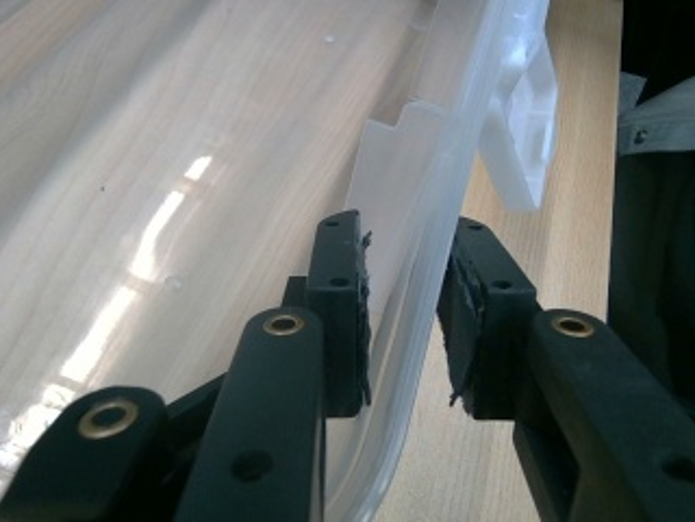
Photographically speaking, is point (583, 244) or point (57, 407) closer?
point (57, 407)

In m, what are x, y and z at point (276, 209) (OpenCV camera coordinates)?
(-0.030, -0.022, 0.202)

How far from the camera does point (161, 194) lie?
0.197m

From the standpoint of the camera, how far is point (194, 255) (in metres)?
0.186

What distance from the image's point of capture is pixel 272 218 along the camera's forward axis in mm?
199

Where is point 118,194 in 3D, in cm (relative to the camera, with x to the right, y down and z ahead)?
(-9.3, -2.7, 19.4)

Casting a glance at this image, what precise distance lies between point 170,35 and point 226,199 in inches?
4.23

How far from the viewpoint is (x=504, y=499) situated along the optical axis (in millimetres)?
159

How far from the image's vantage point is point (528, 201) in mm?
148

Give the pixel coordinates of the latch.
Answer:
[524,120]

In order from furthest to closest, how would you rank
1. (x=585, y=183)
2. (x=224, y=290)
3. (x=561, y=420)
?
(x=585, y=183) > (x=224, y=290) > (x=561, y=420)

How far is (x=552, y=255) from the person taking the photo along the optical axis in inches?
8.32

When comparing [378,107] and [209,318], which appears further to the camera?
[378,107]

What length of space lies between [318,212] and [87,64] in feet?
0.440

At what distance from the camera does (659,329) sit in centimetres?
21.8

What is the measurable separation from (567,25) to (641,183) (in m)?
0.118

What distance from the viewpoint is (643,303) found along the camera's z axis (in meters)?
0.227

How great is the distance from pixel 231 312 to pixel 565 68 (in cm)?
24.8
